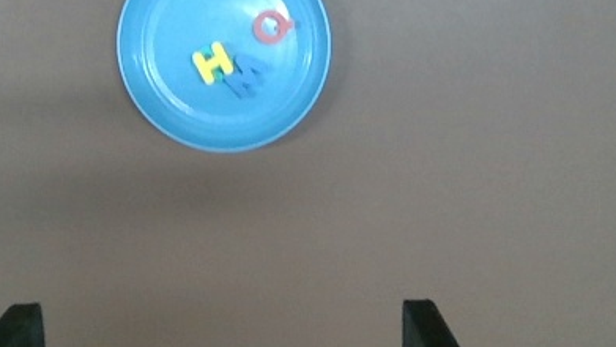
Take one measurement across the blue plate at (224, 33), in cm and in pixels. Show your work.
Actual size ≈ 19.7 cm
Edge pixels: (117, 44), (330, 44)
Apparent size = 330 - 117 = 213 px
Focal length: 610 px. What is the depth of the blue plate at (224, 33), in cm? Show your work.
Distance = focal length × actual size / apparent size = 610 × 19.7 / 213 = 56.4 cm
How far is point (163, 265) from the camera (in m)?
0.614
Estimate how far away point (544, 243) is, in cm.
58.8
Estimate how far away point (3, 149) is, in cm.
61.2
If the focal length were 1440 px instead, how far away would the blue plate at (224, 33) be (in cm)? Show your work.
Distance = focal length × actual size / apparent size = 1440 × 19.7 / 213 = 133.2 cm
